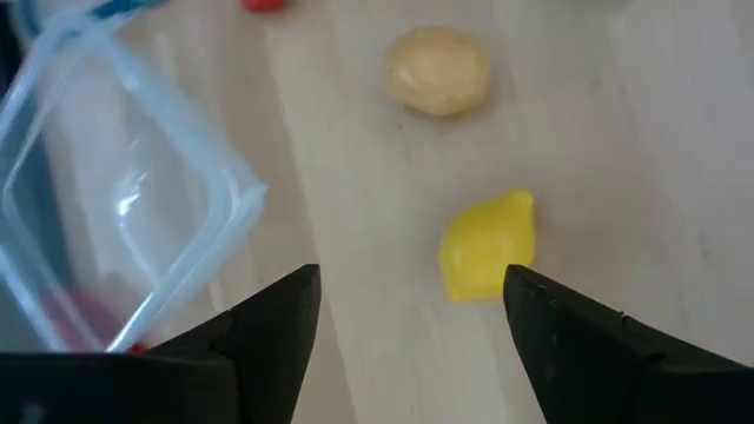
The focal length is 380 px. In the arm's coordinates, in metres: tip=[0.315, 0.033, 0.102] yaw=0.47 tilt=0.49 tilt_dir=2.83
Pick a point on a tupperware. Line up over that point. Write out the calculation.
Tupperware: pixel (106, 187)
Where the gripper would land: (459, 255)
Gap right in the picture ~ -0.285 m
Gap up in the picture ~ 0.040 m
Picture right, in the arm's axes = (cos(yaw), sin(yaw)) = (cos(0.47), sin(0.47)) = (0.892, 0.453)
Picture up, in the arm's axes = (-sin(yaw), cos(yaw)) = (-0.453, 0.892)
Move = gap right * picture right + gap up * picture up = -0.285 * (0.892, 0.453) + 0.040 * (-0.453, 0.892) = (-0.272, -0.093) m
New position = tip + move = (0.315, 0.033) + (-0.272, -0.093) = (0.043, -0.060) m
Distance to move = sqrt((-0.272)**2 + (-0.093)**2) = 0.287 m
Lined up to begin with (within 0.02 m)? 0.287 >= 0.02, so no
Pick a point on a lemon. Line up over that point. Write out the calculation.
Lemon: pixel (488, 245)
Where the gripper would land: (459, 255)
Gap right in the picture ~ 0.014 m
Gap up in the picture ~ 0.005 m
Picture right, in the arm's axes = (cos(yaw), sin(yaw)) = (cos(0.47), sin(0.47)) = (0.892, 0.453)
Picture up, in the arm's axes = (-sin(yaw), cos(yaw)) = (-0.453, 0.892)
Move = gap right * picture right + gap up * picture up = 0.014 * (0.892, 0.453) + 0.005 * (-0.453, 0.892) = (0.010, 0.011) m
New position = tip + move = (0.315, 0.033) + (0.010, 0.011) = (0.325, 0.044) m
Distance to move = sqrt(0.010**2 + 0.011**2) = 0.015 m
Lined up to begin with (within 0.02 m)? 0.015 < 0.02, so yes
